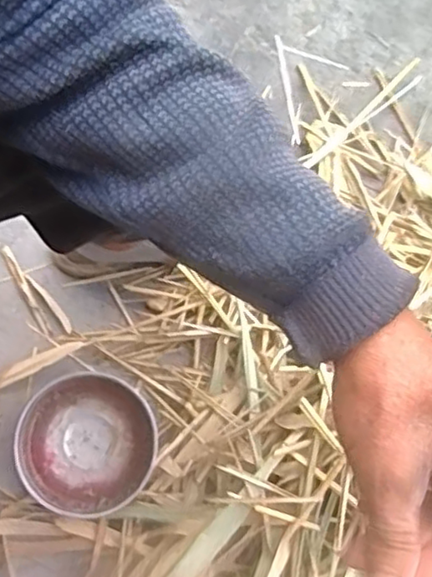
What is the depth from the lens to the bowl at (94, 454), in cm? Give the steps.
Edges: (87, 371), (87, 519)
True size across the line of sight ≈ 17.9 cm
Size in the image = 519 - 371 = 148 px
Focal length ≈ 630 px
Depth = focal length * true size / size in the image = 630 * 17.9 / 148 = 76.2 cm
